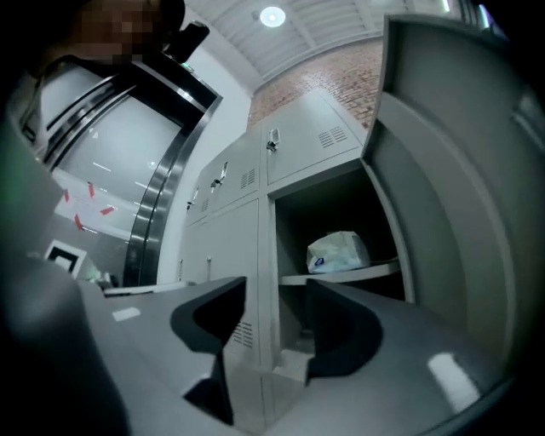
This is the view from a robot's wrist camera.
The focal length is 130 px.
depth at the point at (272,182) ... 342mm
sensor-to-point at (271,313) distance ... 222mm
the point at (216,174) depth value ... 609mm
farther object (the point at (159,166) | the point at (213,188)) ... The point at (159,166)
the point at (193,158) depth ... 847mm
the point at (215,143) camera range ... 1077mm
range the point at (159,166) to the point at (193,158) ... 297mm
